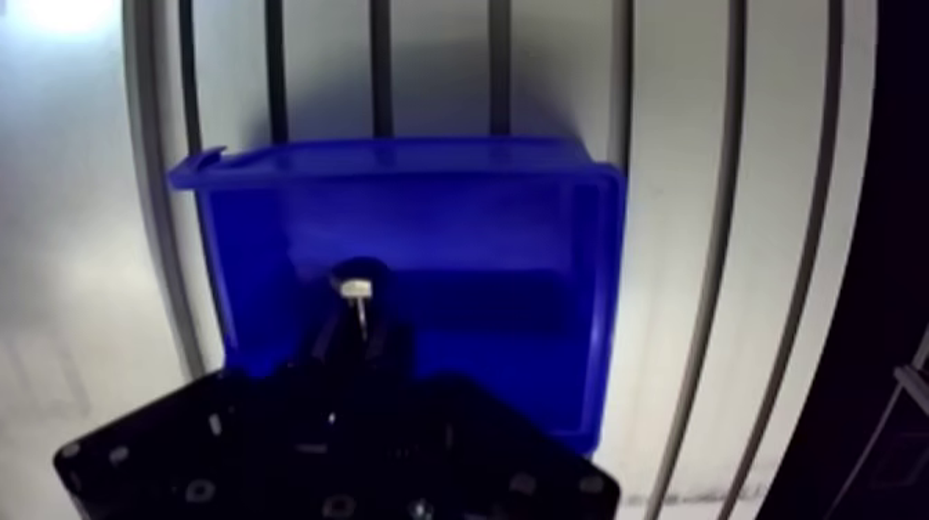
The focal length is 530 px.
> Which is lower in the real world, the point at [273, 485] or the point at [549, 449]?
the point at [549, 449]
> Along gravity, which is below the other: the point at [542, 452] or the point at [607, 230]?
the point at [607, 230]
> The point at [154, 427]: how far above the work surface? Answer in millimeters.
approx. 142 mm
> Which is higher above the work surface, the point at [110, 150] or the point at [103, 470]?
the point at [103, 470]
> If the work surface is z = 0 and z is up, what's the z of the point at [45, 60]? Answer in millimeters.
approx. 0 mm
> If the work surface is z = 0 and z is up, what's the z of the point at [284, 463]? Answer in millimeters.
approx. 148 mm
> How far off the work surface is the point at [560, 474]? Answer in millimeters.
approx. 140 mm
